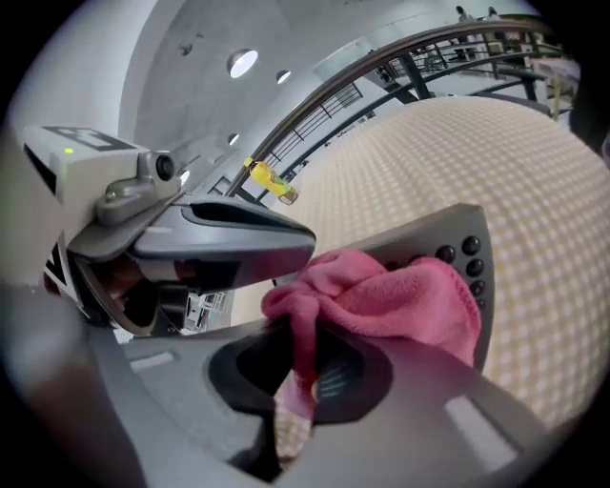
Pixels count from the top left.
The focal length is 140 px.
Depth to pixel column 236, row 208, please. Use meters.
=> 0.100 meters
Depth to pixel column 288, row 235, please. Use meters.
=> 0.095 meters
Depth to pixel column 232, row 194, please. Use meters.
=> 1.161 meters
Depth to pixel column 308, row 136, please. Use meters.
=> 5.817 meters
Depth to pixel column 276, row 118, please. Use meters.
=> 5.010 meters
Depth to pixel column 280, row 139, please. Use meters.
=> 0.764 meters
